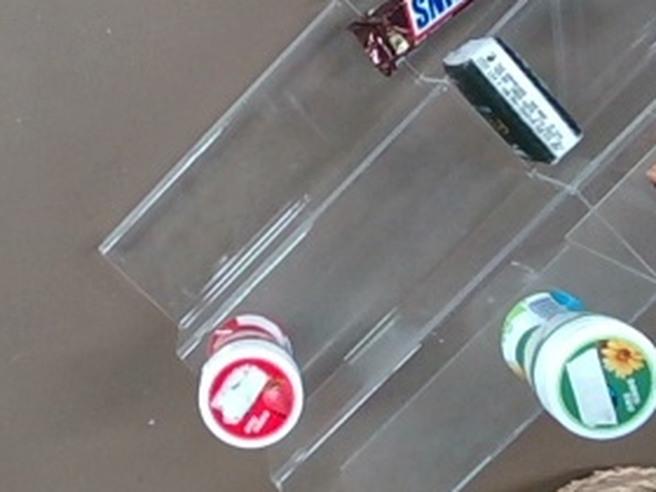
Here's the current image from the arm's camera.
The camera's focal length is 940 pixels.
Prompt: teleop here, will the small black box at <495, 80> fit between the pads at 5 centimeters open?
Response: Yes

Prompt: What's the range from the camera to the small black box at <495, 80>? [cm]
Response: ~44.9 centimeters

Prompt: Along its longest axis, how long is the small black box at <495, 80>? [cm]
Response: ~7.1 centimeters

